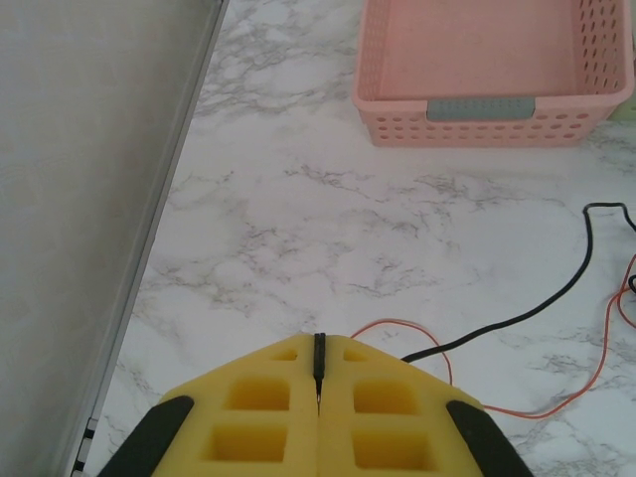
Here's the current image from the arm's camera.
Work out whether pixel (317, 202) or pixel (583, 440) is the more distant one.
=> pixel (317, 202)
Work out whether pixel (415, 288) or pixel (486, 18) is the more distant one.
=> pixel (486, 18)
60 cm — is pixel (326, 280) closer than that to the camera? Yes or no?
=> yes
